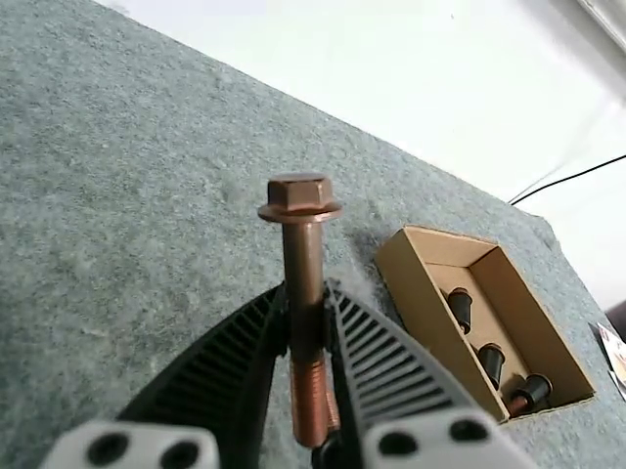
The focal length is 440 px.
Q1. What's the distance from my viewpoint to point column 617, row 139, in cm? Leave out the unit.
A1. 64.0

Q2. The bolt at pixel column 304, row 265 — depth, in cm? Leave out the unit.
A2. 11.0

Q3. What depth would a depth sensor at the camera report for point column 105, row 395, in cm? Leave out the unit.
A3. 18.2

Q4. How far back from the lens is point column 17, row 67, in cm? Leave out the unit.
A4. 27.1

